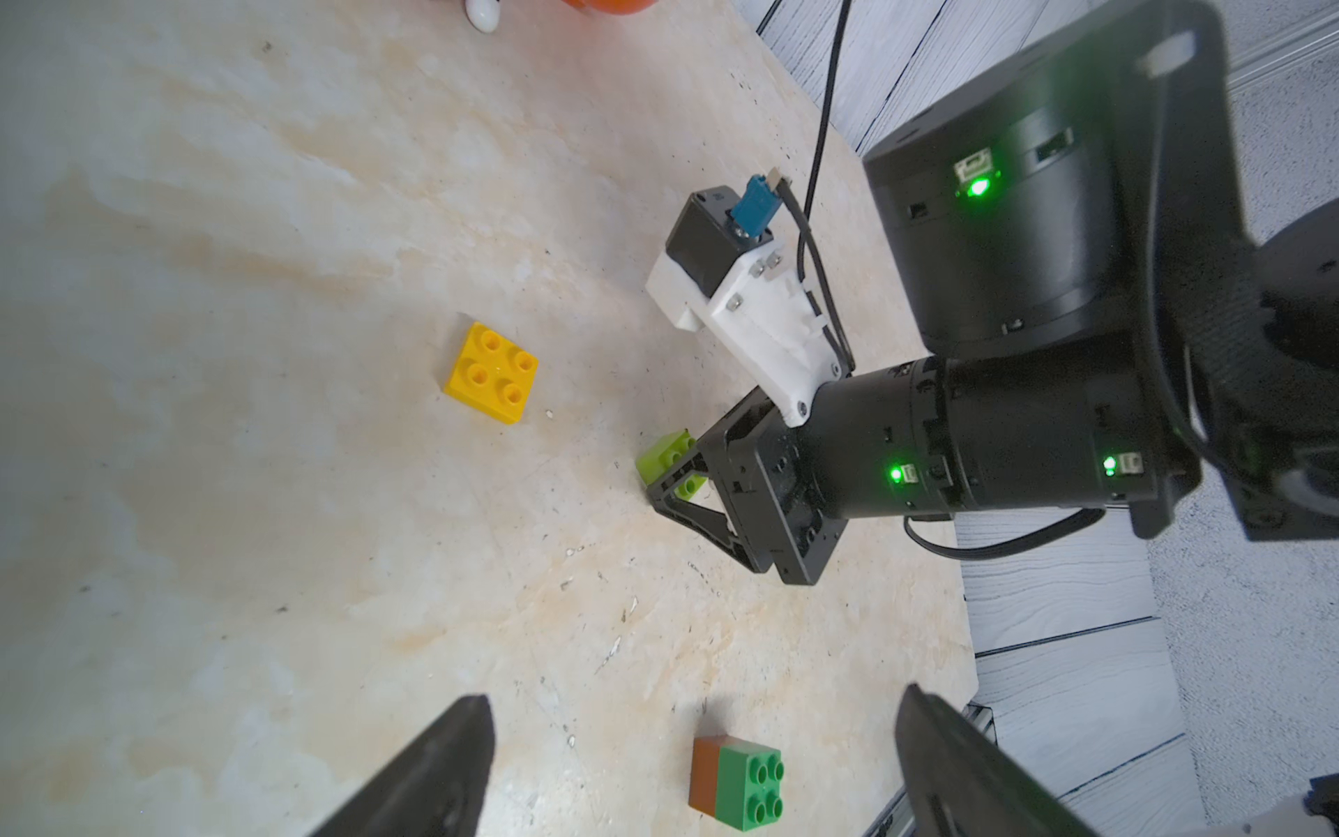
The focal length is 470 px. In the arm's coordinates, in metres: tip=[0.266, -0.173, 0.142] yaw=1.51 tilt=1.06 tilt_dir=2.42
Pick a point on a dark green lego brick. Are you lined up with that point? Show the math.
Dark green lego brick: at (750, 774)
Going straight down, the gripper lands at: (438, 655)
Offset right in the image ~ 0.147 m
Offset up in the image ~ -0.062 m
Image right, in the arm's axes = (cos(yaw), sin(yaw)) = (cos(1.51), sin(1.51)) = (0.061, 0.998)
Image up, in the arm's axes = (-sin(yaw), cos(yaw)) = (-0.998, 0.061)
Move = offset right * image right + offset up * image up = 0.147 * (0.061, 0.998) + (-0.062) * (-0.998, 0.061) = (0.071, 0.143) m
Goal = tip + move = (0.266, -0.173) + (0.071, 0.143) = (0.337, -0.030) m
Length of the move = sqrt(0.071**2 + 0.143**2) = 0.160 m
Lined up (within 0.02 m)? 0.160 >= 0.02, so no
